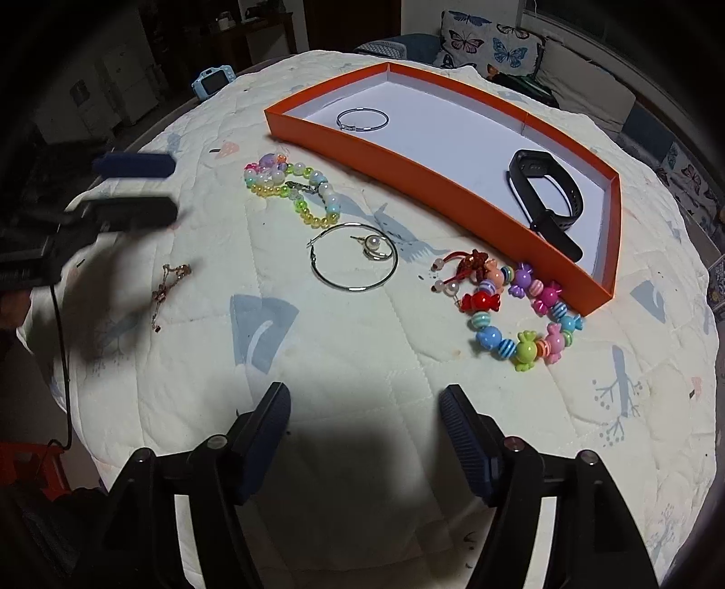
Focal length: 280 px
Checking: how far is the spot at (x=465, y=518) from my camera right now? 3.7 inches
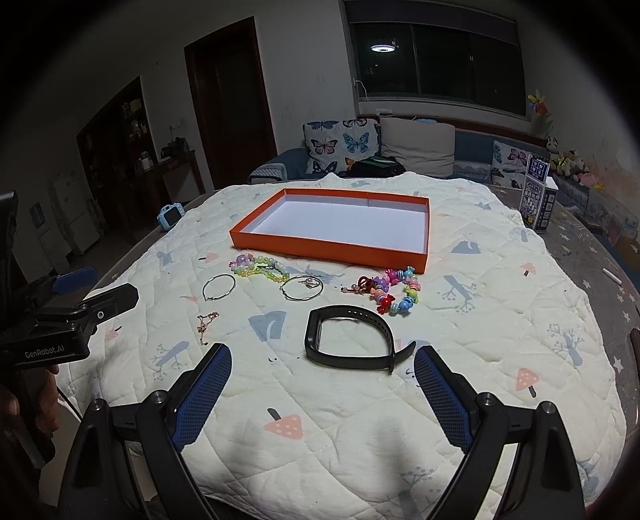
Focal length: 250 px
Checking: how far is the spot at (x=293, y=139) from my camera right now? 80.2 inches
